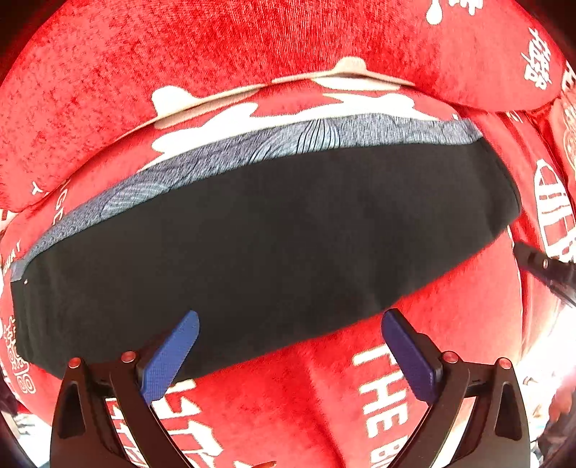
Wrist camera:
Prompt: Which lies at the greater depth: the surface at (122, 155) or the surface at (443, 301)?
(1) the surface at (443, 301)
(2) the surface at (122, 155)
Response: (2)

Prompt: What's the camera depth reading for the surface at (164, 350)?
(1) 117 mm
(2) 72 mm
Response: (2)

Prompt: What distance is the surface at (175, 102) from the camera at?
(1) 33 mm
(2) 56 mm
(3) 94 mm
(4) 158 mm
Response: (4)

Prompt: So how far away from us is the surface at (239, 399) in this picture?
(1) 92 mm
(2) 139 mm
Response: (2)

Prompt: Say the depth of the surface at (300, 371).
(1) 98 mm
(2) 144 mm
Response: (2)

